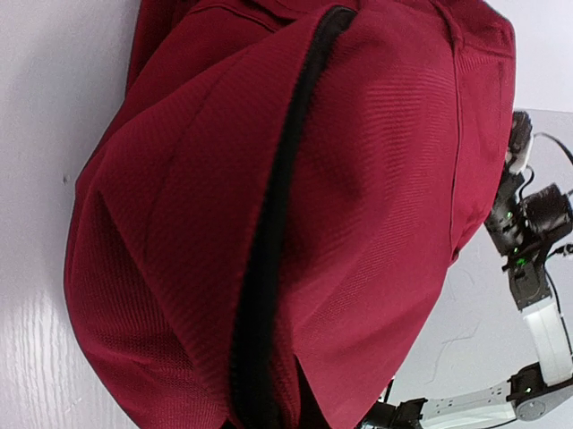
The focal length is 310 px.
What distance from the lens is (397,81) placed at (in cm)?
8.9

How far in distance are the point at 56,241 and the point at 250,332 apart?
0.107 meters

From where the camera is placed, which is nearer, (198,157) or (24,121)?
(198,157)

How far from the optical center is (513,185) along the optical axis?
29.1 cm

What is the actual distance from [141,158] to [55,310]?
9.8 centimetres

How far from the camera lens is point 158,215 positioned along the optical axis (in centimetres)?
7.2

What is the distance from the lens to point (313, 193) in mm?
78

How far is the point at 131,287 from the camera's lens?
0.083 m

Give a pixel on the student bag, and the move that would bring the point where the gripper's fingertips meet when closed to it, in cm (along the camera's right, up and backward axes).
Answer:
[376, 179], offset (2.8, 6.1, 0.7)

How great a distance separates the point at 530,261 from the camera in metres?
0.310

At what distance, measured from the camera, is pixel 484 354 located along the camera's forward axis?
0.602 metres

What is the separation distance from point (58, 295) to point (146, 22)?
14.5 cm

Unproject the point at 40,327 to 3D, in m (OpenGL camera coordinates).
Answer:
(-0.111, -0.055, -0.105)

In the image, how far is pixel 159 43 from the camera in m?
0.142

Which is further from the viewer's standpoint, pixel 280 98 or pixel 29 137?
pixel 29 137

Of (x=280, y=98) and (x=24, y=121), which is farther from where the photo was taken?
(x=24, y=121)

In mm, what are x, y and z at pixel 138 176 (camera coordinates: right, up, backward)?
(-37, 9, -75)

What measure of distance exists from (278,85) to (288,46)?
0.015m
